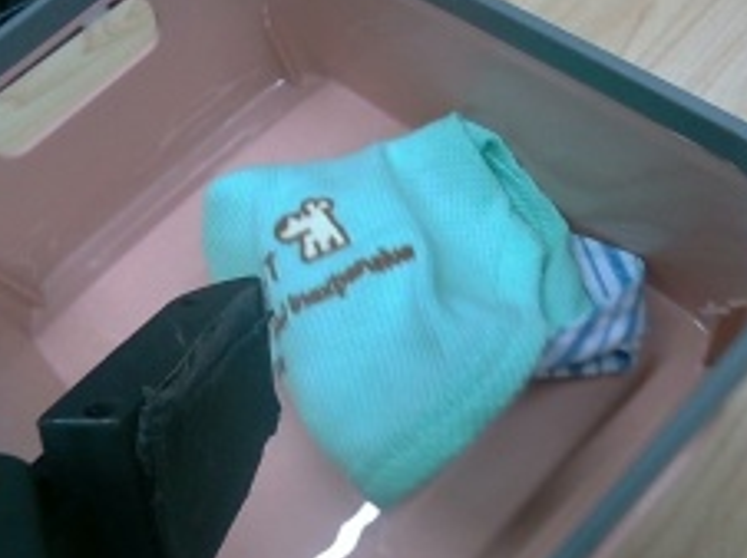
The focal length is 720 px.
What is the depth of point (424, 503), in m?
0.24
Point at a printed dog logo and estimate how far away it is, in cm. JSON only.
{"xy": [312, 232], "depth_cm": 22.5}
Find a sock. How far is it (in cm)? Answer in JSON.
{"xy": [414, 315], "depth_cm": 20.5}
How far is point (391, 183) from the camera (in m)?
0.23
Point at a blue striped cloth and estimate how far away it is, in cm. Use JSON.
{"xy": [599, 315], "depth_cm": 22.7}
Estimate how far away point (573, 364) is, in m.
0.23
